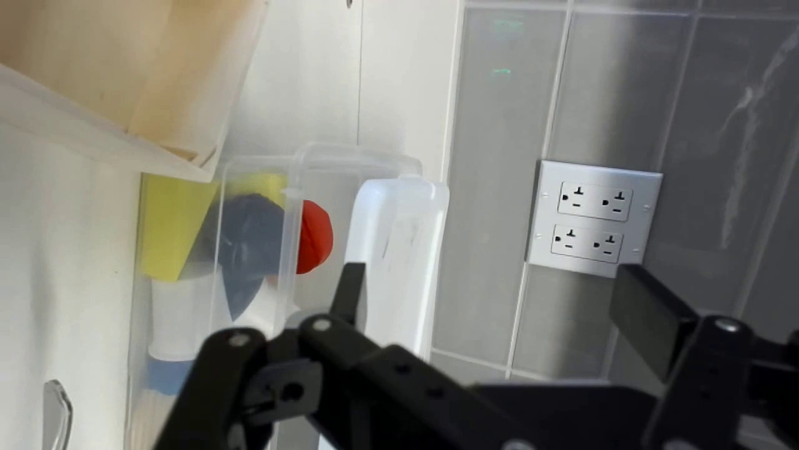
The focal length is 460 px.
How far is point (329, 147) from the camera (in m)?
0.452
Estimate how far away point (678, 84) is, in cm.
41.9
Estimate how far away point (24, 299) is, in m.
0.215
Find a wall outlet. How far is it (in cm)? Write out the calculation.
Location: (589, 200)
Edges: (593, 217), (597, 186)
Apparent size = √((597 − 593)² + (217 − 186)²) = 31 px
True size ≈ 3.1 cm
Depth = focal length × true size ÷ apparent size = 460 × 3.1 ÷ 31 = 46.0 cm
